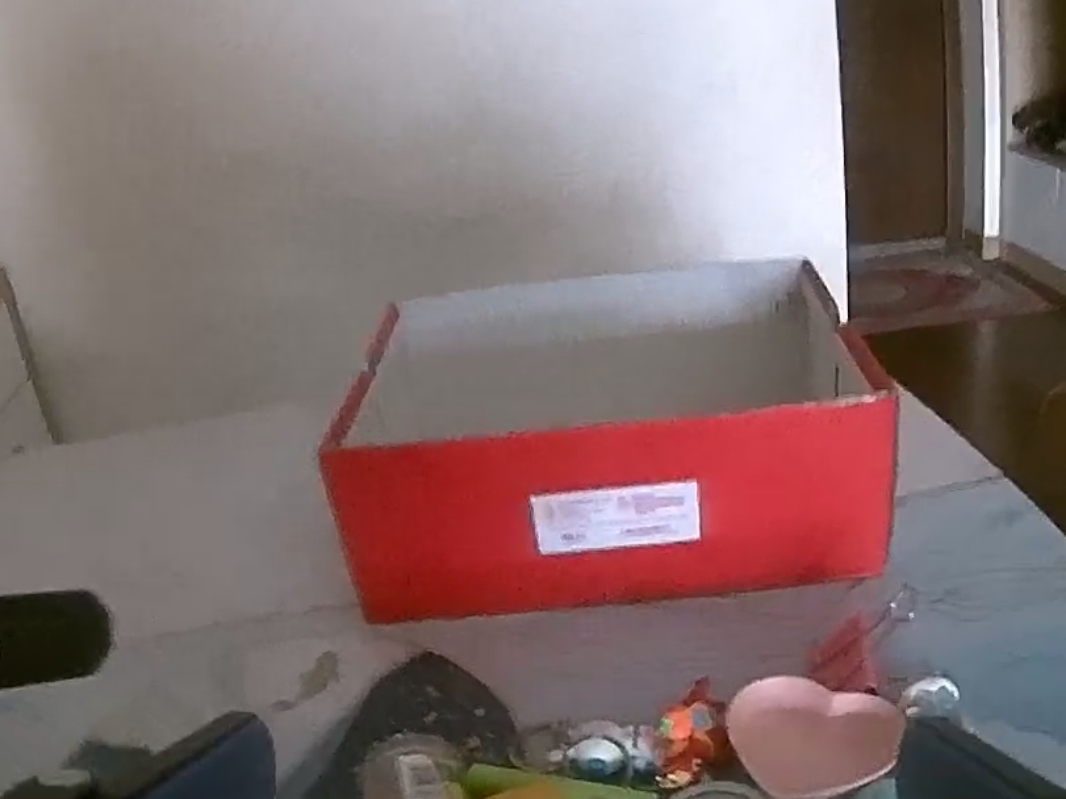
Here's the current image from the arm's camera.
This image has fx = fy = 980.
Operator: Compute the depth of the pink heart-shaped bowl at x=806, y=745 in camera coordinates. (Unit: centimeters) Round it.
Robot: 37 centimeters
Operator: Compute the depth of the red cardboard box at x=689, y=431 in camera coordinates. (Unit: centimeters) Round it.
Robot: 43 centimeters
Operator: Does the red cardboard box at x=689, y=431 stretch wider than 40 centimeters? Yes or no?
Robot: No
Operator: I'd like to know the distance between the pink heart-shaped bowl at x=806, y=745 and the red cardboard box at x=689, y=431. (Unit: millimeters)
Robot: 145 millimeters
